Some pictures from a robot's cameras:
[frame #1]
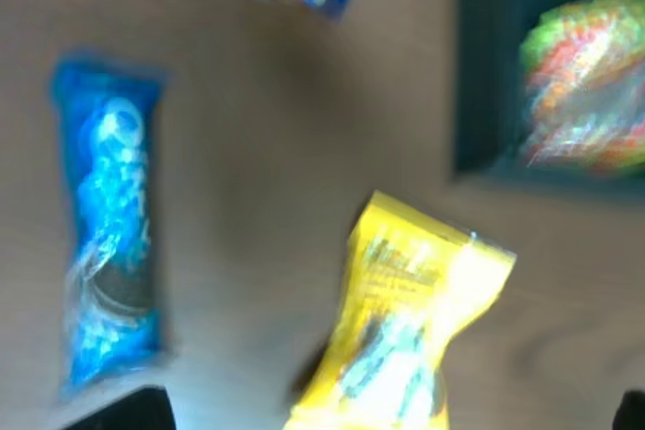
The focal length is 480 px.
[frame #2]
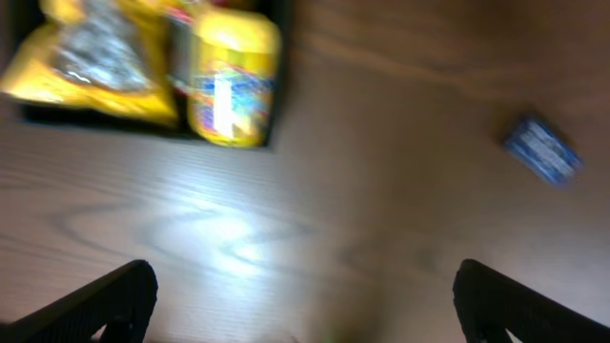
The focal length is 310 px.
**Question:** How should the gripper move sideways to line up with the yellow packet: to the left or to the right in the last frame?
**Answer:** left

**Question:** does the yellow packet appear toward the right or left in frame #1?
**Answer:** right

